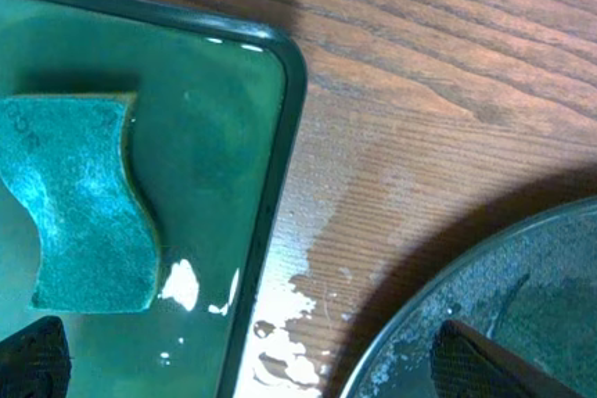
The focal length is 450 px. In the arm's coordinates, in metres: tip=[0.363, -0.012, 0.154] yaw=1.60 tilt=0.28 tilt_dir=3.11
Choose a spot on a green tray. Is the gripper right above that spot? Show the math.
Green tray: at (268, 199)
Going straight down, the gripper lands at: (243, 193)
Error right in the picture ≈ 0.013 m
Error up in the picture ≈ -0.001 m
Picture right, in the arm's axes = (cos(yaw), sin(yaw)) = (cos(1.60), sin(1.60)) = (-0.029, 1.000)
Picture up, in the arm's axes = (-sin(yaw), cos(yaw)) = (-1.000, -0.029)
Move = error right * picture right + error up * picture up = 0.013 * (-0.029, 1.000) + (-0.001) * (-1.000, -0.029) = (0.001, 0.013) m
New position = tip + move = (0.363, -0.012) + (0.001, 0.013) = (0.364, 0.001) m
Distance to move = sqrt(0.001^2 + 0.013^2) = 0.013 m
Lined up (within 0.02 m)? 0.013 < 0.02, so yes
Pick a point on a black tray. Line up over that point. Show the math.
Black tray: at (551, 297)
Going straight down, the gripper lands at: (243, 193)
Error right in the picture ≈ 0.182 m
Error up in the picture ≈ -0.061 m
Picture right, in the arm's axes = (cos(yaw), sin(yaw)) = (cos(1.60), sin(1.60)) = (-0.029, 1.000)
Picture up, in the arm's axes = (-sin(yaw), cos(yaw)) = (-1.000, -0.029)
Move = error right * picture right + error up * picture up = 0.182 * (-0.029, 1.000) + (-0.061) * (-1.000, -0.029) = (0.056, 0.184) m
New position = tip + move = (0.363, -0.012) + (0.056, 0.184) = (0.419, 0.172) m
Distance to move = sqrt(0.056^2 + 0.184^2) = 0.192 m
Lined up before moving (within 0.02 m)? 0.192 >= 0.02, so no
